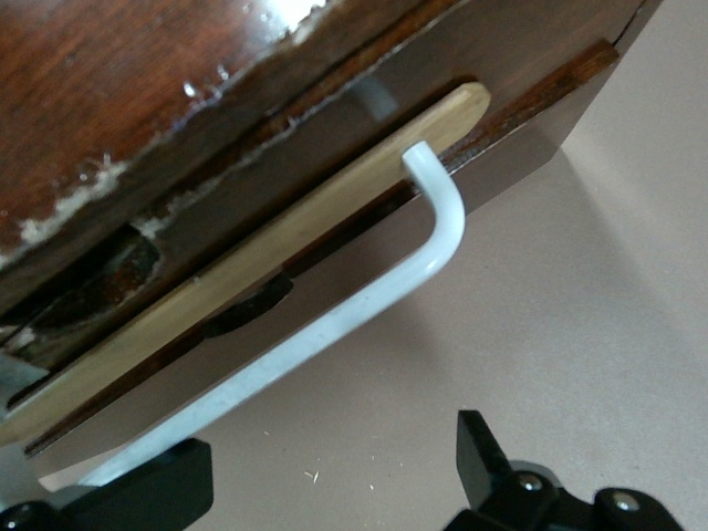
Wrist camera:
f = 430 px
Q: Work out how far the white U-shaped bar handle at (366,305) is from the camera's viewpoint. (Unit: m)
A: 0.101
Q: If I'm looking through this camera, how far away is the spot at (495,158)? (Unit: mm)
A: 176
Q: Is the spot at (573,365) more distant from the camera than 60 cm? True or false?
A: False.
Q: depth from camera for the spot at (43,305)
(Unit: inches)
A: 3.5
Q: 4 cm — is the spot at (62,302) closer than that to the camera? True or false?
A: False.
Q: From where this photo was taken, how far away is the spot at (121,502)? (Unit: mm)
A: 100
